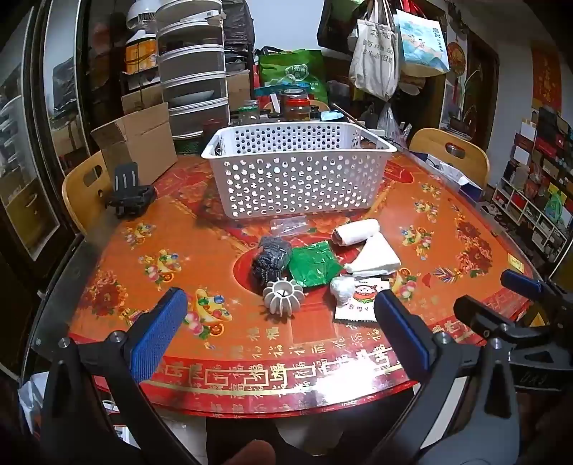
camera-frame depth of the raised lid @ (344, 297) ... not in view
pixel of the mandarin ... no mandarin visible
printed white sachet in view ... yes
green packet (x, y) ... (313, 263)
